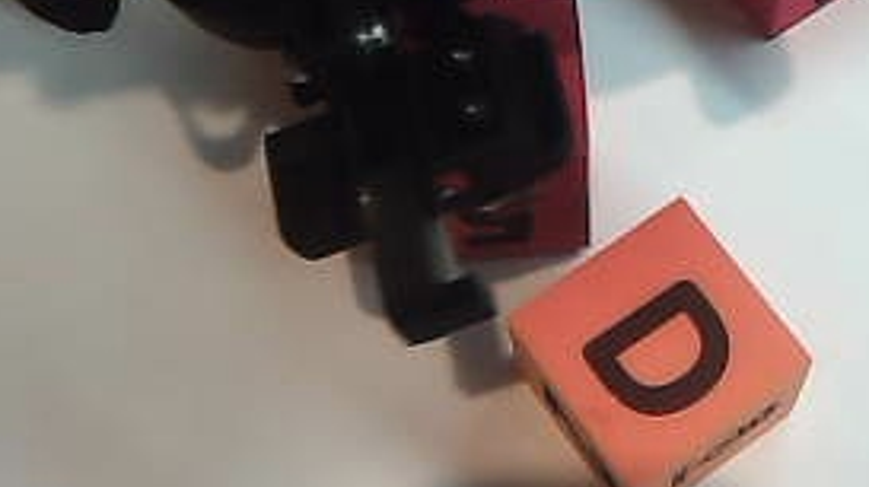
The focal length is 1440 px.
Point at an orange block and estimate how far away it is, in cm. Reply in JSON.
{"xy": [654, 351], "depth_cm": 32.8}
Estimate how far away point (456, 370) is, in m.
0.376
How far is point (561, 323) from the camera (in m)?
0.330
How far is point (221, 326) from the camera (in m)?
0.379
